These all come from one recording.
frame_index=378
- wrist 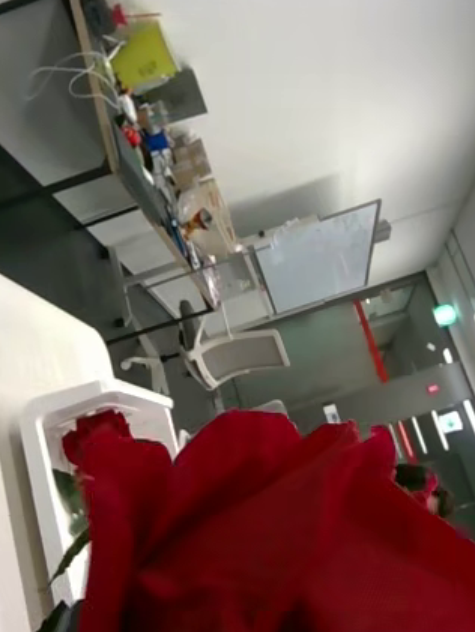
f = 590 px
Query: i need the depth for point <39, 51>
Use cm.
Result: 219 cm
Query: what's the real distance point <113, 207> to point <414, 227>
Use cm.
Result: 253 cm
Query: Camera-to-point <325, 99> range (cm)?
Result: 295 cm
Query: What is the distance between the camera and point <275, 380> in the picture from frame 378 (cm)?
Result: 553 cm
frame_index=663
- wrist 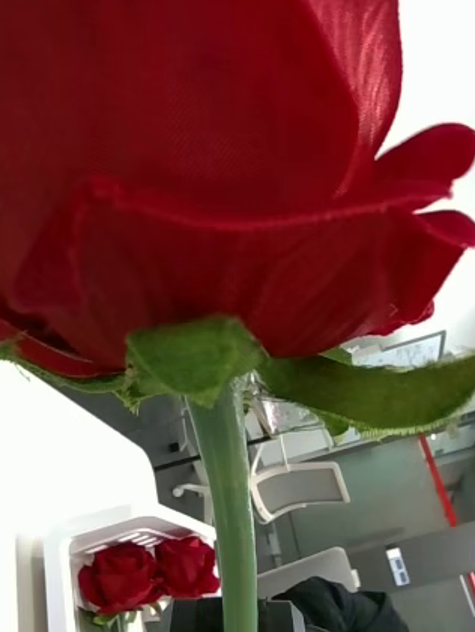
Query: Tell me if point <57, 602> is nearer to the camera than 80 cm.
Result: Yep
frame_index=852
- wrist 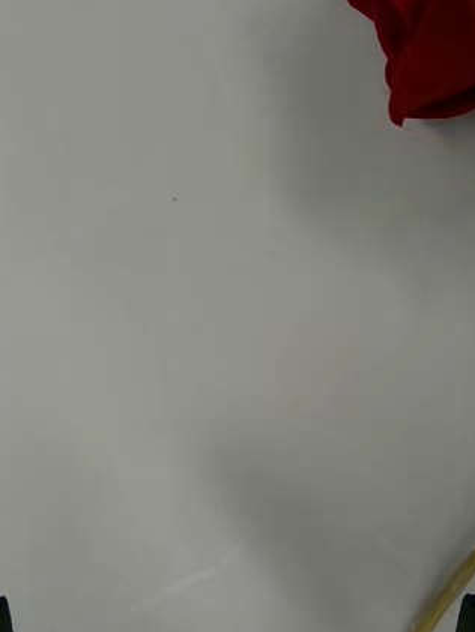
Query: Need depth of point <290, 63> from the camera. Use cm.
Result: 16 cm
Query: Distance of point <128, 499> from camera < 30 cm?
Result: Yep
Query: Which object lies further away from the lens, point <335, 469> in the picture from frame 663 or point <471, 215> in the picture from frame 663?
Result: Point <335, 469> in the picture from frame 663
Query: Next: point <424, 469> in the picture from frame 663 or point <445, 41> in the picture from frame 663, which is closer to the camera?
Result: Point <445, 41> in the picture from frame 663
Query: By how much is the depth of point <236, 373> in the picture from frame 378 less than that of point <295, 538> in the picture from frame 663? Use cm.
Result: 101 cm
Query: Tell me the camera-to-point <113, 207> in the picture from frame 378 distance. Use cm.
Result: 345 cm
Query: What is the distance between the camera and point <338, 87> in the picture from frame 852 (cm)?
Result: 16 cm
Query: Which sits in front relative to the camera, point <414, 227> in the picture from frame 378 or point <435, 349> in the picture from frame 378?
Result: Point <414, 227> in the picture from frame 378
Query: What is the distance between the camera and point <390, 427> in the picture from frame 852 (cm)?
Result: 16 cm
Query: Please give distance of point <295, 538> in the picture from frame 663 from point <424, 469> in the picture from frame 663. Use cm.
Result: 127 cm
